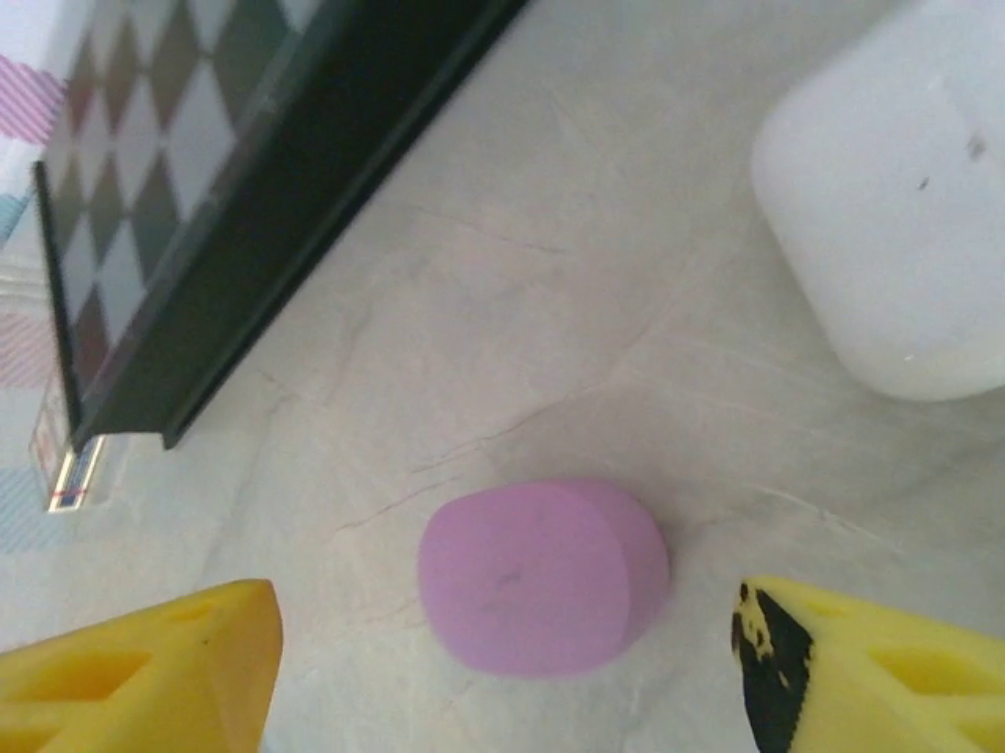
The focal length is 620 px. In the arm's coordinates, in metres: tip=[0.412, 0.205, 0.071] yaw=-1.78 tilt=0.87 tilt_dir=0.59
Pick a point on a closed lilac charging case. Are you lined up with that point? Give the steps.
Closed lilac charging case: pixel (542, 579)
Going straight down, the gripper lands at: (611, 576)
Error right in the image ≈ -0.015 m
Error up in the image ≈ -0.002 m
Image right, in the arm's axes = (cos(yaw), sin(yaw)) = (cos(-1.78), sin(-1.78)) = (-0.208, -0.978)
Image up, in the arm's axes = (-sin(yaw), cos(yaw)) = (0.978, -0.208)
Move = error right × image right + error up × image up = -0.015 × (-0.208, -0.978) + (-0.002) × (0.978, -0.208) = (0.001, 0.015) m
Target = tip + move = (0.412, 0.205) + (0.001, 0.015) = (0.413, 0.220) m
Distance to move = √(0.001² + 0.015²) = 0.015 m
Lined up (within 0.02 m)? 0.015 < 0.02, so yes
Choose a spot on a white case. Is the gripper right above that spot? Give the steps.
White case: pixel (903, 189)
Going straight down, the gripper lands at: (611, 576)
Error right in the image ≈ 0.051 m
Error up in the image ≈ 0.063 m
Image right, in the arm's axes = (cos(yaw), sin(yaw)) = (cos(-1.78), sin(-1.78)) = (-0.208, -0.978)
Image up, in the arm's axes = (-sin(yaw), cos(yaw)) = (0.978, -0.208)
Move = error right × image right + error up × image up = 0.051 × (-0.208, -0.978) + 0.063 × (0.978, -0.208) = (0.051, -0.063) m
Target = tip + move = (0.412, 0.205) + (0.051, -0.063) = (0.463, 0.142) m
Distance to move = √(0.051² + (-0.063)²) = 0.081 m
Lined up (within 0.02 m)? 0.081 ≥ 0.02, so no
